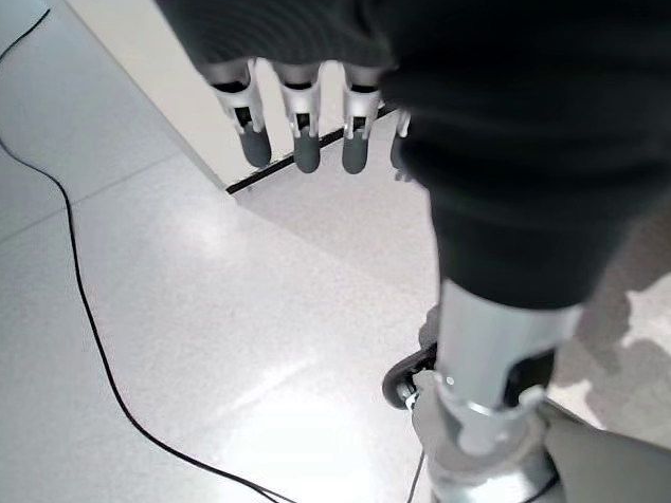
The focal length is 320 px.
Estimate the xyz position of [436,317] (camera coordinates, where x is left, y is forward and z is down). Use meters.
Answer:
(-0.162, 0.517, 0.106)

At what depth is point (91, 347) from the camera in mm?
587

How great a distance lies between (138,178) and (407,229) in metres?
0.564

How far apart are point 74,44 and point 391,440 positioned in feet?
3.735

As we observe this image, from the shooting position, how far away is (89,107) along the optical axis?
773 mm

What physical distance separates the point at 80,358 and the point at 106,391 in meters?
0.084

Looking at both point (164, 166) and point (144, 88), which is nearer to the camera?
point (144, 88)

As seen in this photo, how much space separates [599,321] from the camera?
1.611 feet

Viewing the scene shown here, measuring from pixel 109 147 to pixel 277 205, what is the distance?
0.416 m

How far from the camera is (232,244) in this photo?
615 mm

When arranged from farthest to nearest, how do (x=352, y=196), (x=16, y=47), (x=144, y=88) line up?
(x=16, y=47)
(x=352, y=196)
(x=144, y=88)

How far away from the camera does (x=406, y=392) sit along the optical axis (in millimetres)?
447

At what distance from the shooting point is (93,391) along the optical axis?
1.837ft

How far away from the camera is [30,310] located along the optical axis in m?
0.629

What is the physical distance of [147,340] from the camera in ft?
1.887

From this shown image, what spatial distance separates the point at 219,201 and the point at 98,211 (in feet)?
0.857

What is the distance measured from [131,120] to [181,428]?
65.0cm

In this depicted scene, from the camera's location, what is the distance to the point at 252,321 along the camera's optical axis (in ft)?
1.835

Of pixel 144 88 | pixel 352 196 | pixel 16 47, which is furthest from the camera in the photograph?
pixel 16 47

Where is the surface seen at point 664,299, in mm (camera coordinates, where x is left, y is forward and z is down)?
(-489, 491, 73)

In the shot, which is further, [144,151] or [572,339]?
[144,151]

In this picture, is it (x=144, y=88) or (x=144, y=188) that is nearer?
(x=144, y=88)

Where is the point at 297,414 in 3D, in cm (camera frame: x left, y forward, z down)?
(6.0, 49.9, 26.0)
